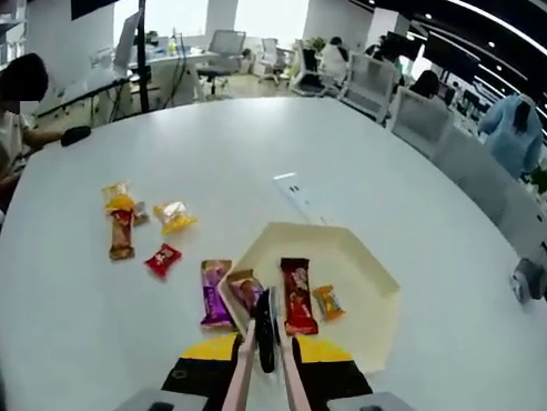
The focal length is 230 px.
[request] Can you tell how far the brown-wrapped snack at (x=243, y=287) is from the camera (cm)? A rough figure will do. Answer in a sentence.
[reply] The range from the camera to the brown-wrapped snack at (x=243, y=287) is 23 cm.
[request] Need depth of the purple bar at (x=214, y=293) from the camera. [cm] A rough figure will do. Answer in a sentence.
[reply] The z-distance from the camera to the purple bar at (x=214, y=293) is 23 cm.
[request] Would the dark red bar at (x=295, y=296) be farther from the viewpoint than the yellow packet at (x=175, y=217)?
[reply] No
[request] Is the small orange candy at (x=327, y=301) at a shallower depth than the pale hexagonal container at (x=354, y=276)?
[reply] Yes
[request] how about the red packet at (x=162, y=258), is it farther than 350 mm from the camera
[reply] No
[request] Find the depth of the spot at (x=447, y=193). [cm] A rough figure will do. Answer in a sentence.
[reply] The distance from the camera to the spot at (x=447, y=193) is 55 cm.
